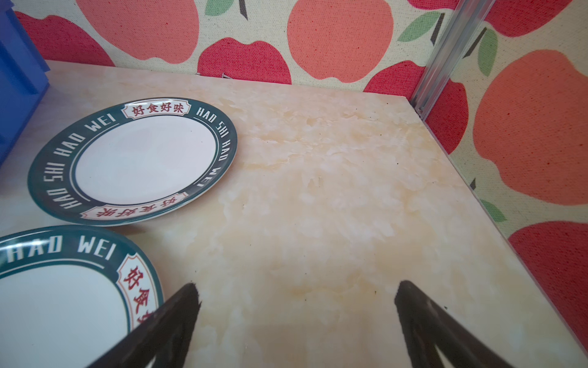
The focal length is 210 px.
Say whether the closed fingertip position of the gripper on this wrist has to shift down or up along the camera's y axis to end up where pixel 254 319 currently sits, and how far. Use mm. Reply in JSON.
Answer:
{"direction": "down", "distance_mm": 44}

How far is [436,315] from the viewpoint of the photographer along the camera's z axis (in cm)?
6.8

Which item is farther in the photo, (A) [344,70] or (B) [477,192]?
(A) [344,70]

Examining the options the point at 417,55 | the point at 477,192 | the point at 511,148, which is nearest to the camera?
the point at 511,148

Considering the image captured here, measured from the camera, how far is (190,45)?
375 mm

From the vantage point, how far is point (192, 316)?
9.5 centimetres

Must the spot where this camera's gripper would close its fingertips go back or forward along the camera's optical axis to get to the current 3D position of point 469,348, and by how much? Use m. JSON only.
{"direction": "back", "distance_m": 0.038}

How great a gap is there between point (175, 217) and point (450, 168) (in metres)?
0.329

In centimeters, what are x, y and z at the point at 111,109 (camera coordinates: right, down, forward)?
(-22.7, -7.5, 25.0)

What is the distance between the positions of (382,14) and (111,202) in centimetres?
45.1

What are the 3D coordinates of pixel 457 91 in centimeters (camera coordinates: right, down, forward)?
(28.5, -14.0, 36.7)

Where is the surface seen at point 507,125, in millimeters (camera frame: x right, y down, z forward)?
(286, -64, 280)

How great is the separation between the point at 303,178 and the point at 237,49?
28.9cm

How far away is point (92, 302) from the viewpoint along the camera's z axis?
0.135 m

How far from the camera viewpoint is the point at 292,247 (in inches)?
7.11

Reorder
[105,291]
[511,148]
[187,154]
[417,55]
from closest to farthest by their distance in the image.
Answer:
1. [105,291]
2. [187,154]
3. [511,148]
4. [417,55]

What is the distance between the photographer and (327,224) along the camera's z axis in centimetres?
20.0

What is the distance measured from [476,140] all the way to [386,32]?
8.97 inches

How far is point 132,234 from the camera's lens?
0.175 metres

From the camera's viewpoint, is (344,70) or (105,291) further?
(344,70)

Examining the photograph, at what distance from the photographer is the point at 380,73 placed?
412mm

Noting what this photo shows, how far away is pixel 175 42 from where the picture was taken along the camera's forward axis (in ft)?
1.215

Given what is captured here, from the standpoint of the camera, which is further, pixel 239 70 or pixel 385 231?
pixel 239 70

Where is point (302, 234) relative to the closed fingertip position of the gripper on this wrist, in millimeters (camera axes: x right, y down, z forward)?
(6, 1, 96)

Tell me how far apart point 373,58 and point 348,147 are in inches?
8.70

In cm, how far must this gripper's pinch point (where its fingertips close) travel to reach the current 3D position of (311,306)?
7.3

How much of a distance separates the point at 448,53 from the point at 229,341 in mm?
495
